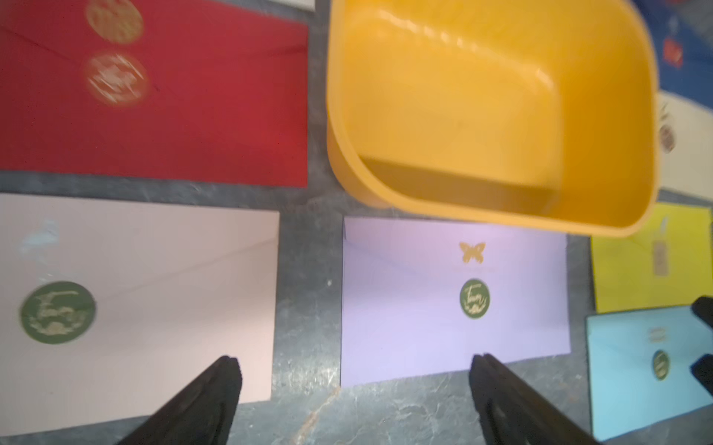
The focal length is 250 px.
**Question:** one word, left or right: which side of the white envelope at 174,267 is the lilac envelope at 409,331 on in the picture? Return JSON.
**Answer:** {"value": "right"}

**Question:** So if the round seal at 474,291 were to go to where the lilac envelope at 409,331 is, what's that move in the camera's left/right, up/down and forward/back? Use cm. Use signs: + is right and up and forward. Return JSON.
**Answer:** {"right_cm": -5.7, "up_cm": -2.3, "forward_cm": -1.8}

